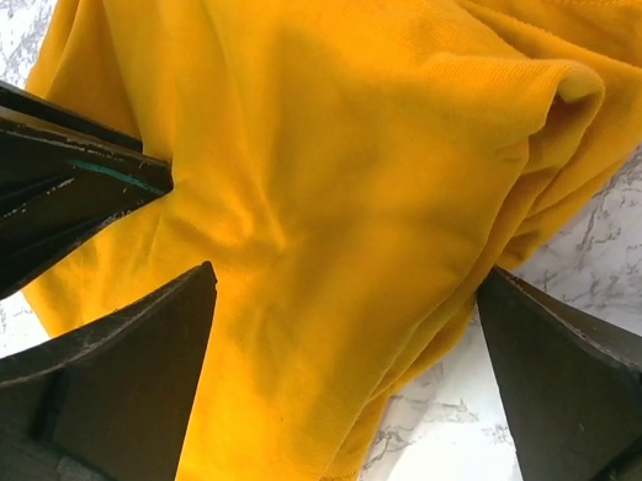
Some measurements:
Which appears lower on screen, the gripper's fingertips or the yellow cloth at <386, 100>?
the gripper's fingertips
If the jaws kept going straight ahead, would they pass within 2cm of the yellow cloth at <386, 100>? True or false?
false
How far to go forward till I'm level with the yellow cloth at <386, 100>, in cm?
2.1cm
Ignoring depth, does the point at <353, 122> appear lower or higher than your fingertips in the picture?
higher
